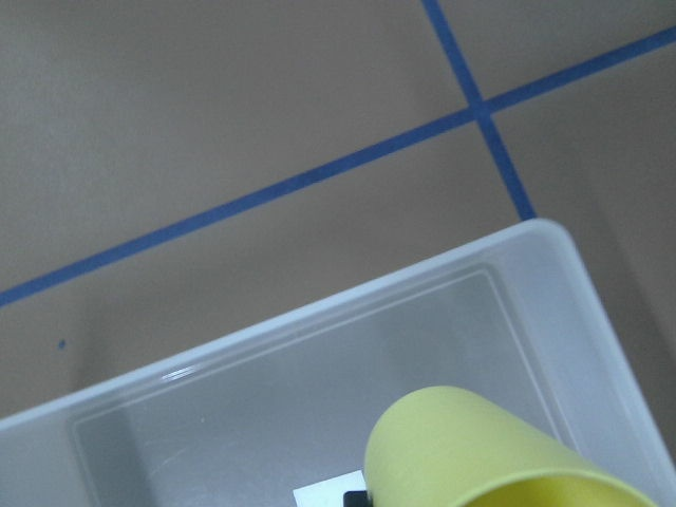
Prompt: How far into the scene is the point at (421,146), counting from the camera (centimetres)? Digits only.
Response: 33.8

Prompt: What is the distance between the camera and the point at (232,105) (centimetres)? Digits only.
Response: 35.4

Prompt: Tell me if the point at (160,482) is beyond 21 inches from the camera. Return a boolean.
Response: False

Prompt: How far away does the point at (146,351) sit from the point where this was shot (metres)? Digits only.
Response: 0.342

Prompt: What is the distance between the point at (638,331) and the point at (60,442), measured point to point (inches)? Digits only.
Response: 15.5

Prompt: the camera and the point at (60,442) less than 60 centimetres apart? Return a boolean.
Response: True

